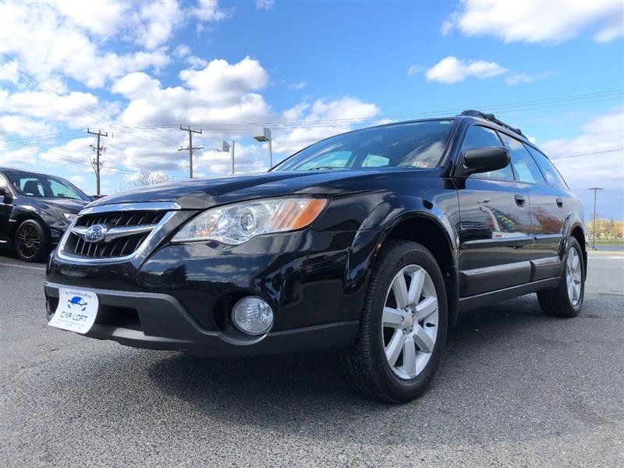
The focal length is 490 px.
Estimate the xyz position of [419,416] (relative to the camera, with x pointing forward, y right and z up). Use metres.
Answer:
(2.28, 0.50, -0.85)

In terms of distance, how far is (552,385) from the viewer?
273 cm

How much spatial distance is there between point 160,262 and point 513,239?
2.56 meters

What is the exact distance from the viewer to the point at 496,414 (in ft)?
7.60

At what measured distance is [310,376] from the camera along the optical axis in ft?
9.16

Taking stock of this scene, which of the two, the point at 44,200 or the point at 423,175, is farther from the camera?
the point at 44,200

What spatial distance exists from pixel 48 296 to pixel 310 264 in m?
1.48

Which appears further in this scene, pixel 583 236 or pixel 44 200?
pixel 44 200

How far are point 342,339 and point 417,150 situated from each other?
1.58 meters

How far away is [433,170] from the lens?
2910mm

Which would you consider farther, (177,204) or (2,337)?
(2,337)

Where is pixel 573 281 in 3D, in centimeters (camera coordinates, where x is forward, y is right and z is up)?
(481, 256, -46)

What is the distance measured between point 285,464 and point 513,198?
2629 millimetres

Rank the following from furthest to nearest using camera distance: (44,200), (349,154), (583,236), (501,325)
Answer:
1. (44,200)
2. (583,236)
3. (501,325)
4. (349,154)

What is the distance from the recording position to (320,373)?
2848 mm

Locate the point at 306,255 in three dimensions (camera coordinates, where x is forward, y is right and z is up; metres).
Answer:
(2.05, -0.02, -0.09)

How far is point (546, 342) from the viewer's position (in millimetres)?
3711

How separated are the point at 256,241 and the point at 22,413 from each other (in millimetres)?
1437

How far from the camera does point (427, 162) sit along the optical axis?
10.1 ft

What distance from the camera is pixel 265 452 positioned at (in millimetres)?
1946

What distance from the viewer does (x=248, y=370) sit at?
2877 mm

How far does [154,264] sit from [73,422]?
2.78 ft

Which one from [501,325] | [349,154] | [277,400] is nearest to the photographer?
[277,400]
